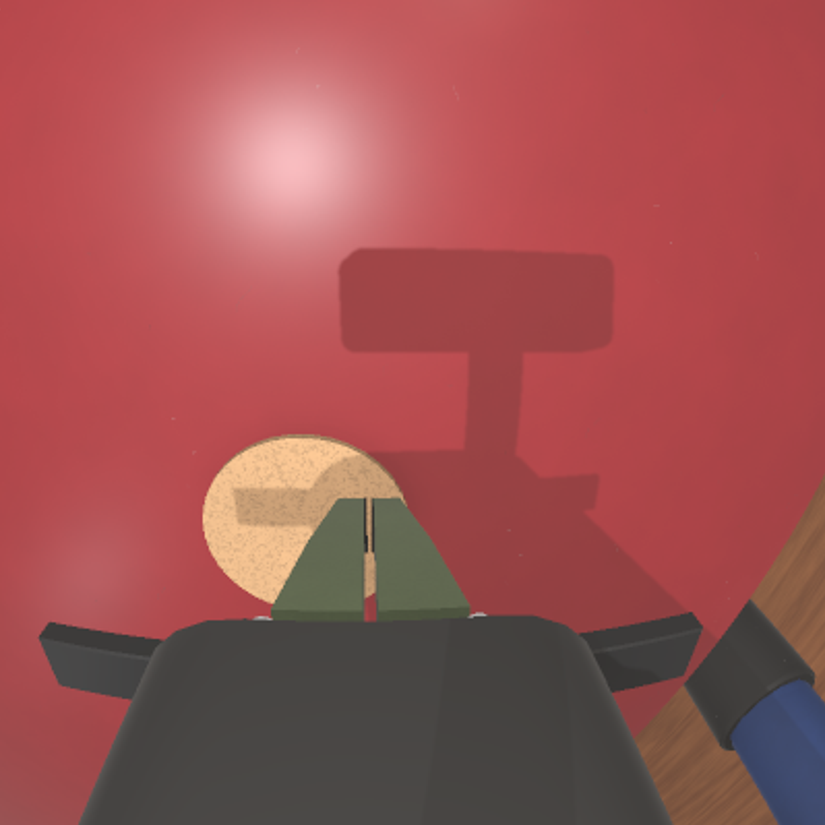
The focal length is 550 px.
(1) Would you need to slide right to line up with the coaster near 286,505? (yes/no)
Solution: no
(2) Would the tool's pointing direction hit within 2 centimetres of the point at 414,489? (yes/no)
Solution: no
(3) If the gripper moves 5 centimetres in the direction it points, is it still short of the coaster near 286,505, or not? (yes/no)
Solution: yes
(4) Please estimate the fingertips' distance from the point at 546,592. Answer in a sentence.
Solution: From the fingertips, the distance to the point at 546,592 comes to 6 inches.
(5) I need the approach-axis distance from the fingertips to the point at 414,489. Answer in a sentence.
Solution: Looking down the gripper's axis, the fingertips are behind the point at 414,489 by 3 inches.
